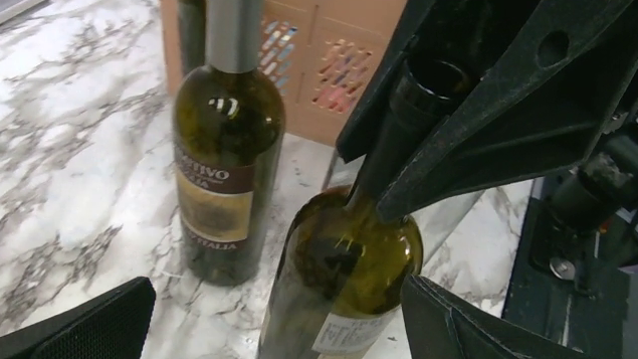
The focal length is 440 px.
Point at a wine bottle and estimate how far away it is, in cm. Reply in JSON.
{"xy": [229, 108], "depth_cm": 25.1}
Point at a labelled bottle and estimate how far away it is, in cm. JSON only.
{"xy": [194, 10], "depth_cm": 35.5}
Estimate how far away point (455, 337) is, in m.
0.10
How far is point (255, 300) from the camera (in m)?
0.41
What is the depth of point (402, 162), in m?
0.17
